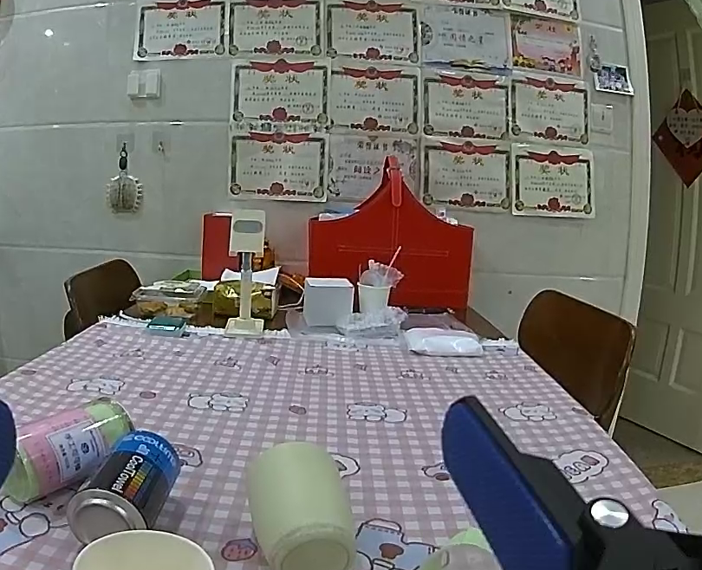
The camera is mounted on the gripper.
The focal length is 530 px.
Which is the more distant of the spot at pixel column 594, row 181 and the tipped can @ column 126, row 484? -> spot at pixel column 594, row 181
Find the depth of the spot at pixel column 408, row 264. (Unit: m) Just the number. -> 1.32
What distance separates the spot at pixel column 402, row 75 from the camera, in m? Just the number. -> 1.44
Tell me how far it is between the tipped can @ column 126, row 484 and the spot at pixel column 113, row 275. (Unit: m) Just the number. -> 0.99
